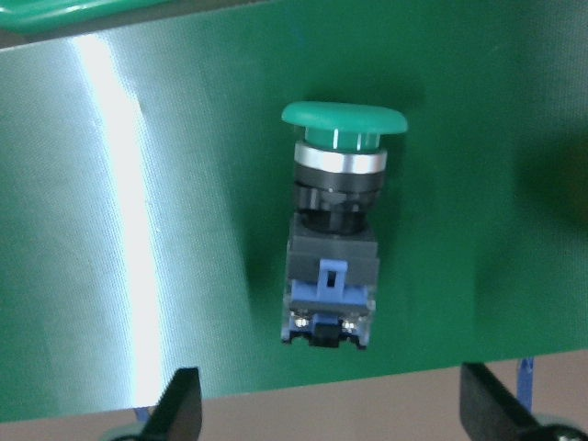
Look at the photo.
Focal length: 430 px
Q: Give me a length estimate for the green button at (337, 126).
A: 3.7 cm.
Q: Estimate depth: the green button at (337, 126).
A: 12.9 cm.
